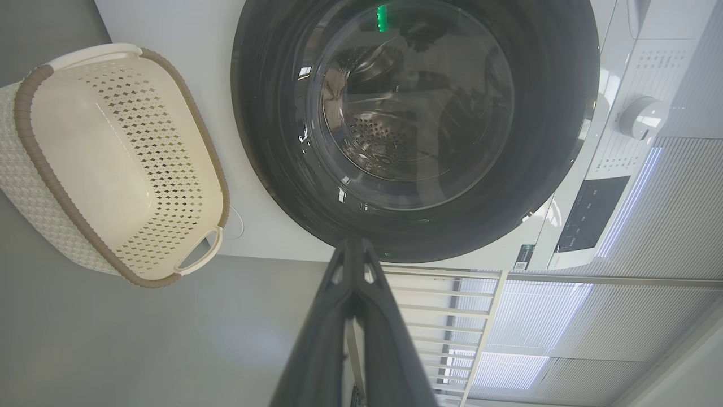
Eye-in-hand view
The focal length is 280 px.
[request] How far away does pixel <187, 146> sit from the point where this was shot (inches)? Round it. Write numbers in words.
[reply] seventeen inches
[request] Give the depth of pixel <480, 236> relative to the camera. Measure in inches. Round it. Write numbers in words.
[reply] seventeen inches
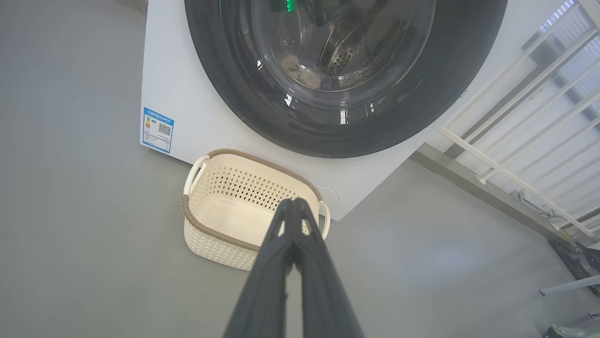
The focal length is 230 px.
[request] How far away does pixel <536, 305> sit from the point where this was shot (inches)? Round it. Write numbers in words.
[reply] thirty-seven inches
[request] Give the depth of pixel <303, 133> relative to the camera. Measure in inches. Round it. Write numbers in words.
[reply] seventeen inches
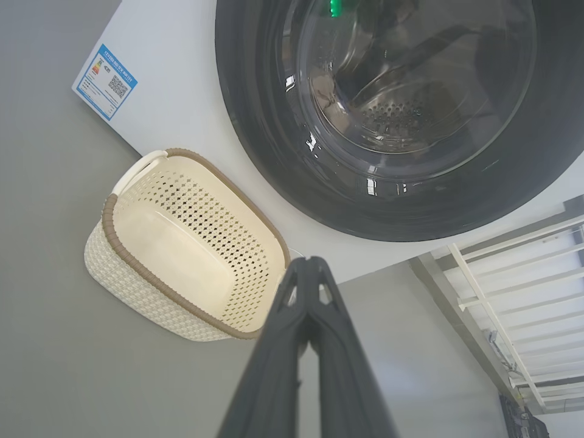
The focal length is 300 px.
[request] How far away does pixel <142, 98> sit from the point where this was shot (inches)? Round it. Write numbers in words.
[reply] eighteen inches
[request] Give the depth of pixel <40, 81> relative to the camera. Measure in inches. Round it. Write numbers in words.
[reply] eighteen inches
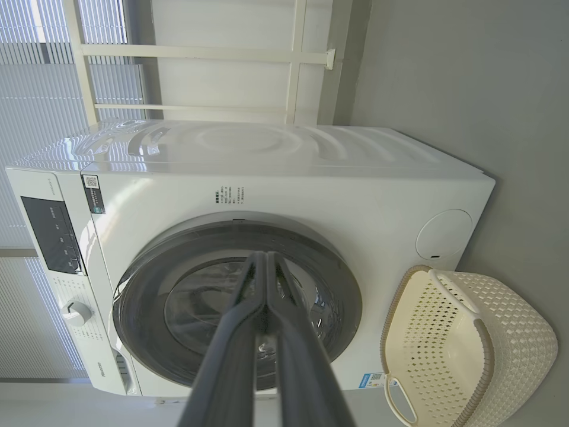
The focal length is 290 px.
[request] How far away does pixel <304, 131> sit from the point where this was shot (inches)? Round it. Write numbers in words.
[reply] twenty-five inches
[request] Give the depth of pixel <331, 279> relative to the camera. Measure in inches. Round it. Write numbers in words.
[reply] nineteen inches
